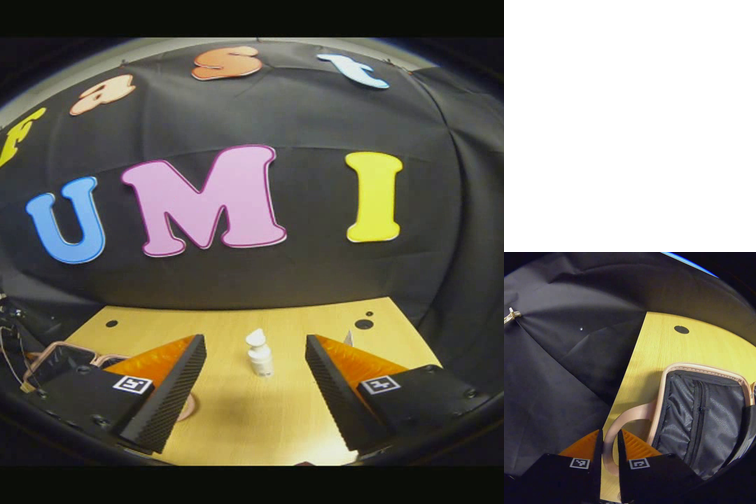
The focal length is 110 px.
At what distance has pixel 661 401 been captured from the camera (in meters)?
0.155

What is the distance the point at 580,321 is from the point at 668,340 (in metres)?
0.314

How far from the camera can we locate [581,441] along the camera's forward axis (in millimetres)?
96

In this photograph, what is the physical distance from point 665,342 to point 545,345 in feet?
1.274

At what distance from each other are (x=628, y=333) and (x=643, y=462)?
509 millimetres

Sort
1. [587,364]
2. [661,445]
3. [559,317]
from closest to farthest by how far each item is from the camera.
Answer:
[661,445]
[559,317]
[587,364]

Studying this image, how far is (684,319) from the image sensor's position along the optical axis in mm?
376

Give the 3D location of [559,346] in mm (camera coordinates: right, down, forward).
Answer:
(-245, -130, 331)

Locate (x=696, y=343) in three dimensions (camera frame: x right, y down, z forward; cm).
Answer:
(21.4, -12.2, 29.8)

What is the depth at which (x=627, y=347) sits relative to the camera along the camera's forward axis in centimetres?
49.1

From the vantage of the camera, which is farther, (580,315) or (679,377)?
(580,315)

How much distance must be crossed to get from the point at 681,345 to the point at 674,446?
28.5 cm

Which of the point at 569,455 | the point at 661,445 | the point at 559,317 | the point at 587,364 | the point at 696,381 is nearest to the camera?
the point at 569,455

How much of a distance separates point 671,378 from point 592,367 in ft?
1.169

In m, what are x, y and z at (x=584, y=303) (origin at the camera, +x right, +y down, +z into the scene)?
(-0.147, -0.304, 0.293)

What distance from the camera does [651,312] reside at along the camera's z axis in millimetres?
422

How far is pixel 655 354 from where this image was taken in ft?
0.941

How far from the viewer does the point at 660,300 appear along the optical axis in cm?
32.6

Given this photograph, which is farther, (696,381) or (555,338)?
(555,338)

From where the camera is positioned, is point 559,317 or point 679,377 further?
point 559,317

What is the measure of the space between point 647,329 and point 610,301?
0.632 ft

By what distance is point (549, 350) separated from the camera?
30.9cm

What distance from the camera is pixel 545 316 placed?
238 mm
